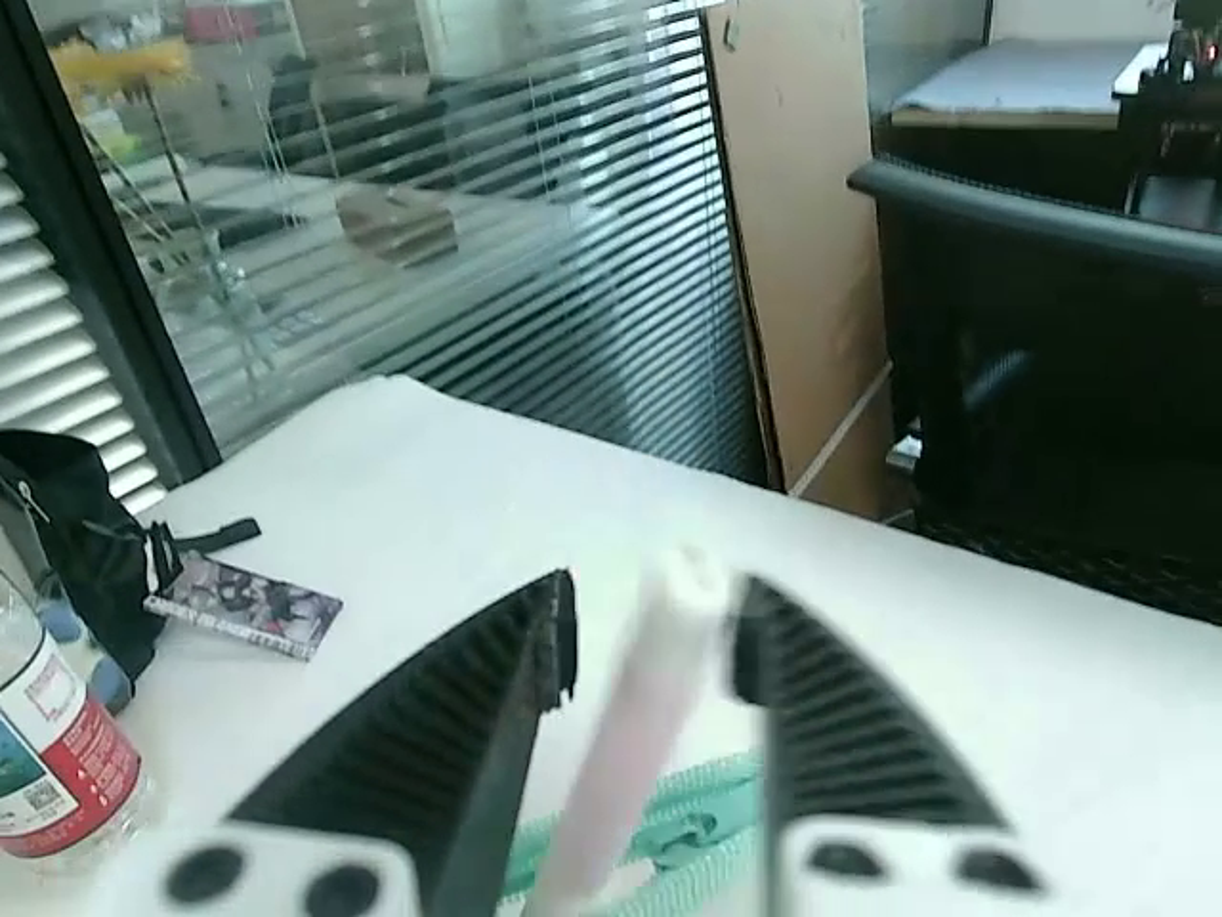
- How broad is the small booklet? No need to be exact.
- 43 mm
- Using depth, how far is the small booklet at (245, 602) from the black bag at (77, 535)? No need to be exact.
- 102 mm
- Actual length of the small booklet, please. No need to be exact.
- 97 mm
